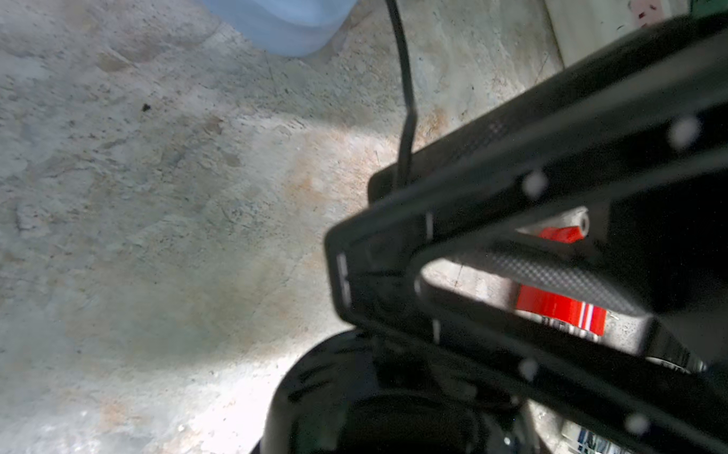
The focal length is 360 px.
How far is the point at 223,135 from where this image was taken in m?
0.144

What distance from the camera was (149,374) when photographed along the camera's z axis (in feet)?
0.443

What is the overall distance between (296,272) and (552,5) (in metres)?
0.206

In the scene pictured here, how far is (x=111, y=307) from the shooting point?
13.1 cm

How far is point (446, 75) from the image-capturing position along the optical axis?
0.184 m

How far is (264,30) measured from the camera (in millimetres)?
134

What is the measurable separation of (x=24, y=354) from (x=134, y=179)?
0.198 ft

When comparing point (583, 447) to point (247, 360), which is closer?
point (247, 360)

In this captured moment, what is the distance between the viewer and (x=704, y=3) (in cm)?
27.4

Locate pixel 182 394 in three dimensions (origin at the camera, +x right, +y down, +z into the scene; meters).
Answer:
(-0.067, 0.058, 0.139)

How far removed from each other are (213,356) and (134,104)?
90 millimetres

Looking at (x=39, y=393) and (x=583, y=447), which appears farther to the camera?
(x=583, y=447)

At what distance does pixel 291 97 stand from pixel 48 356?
0.118m

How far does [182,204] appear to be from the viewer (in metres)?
0.139

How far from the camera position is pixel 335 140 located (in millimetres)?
161

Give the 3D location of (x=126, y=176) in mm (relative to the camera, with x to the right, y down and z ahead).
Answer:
(-80, -16, 132)

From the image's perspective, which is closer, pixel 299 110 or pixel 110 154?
pixel 110 154

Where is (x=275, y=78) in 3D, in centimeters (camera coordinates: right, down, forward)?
(-3.5, -5.6, 15.1)

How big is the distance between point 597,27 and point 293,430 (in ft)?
0.776

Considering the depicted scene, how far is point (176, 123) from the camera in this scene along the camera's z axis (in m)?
0.138

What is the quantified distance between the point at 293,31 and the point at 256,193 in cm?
5.8
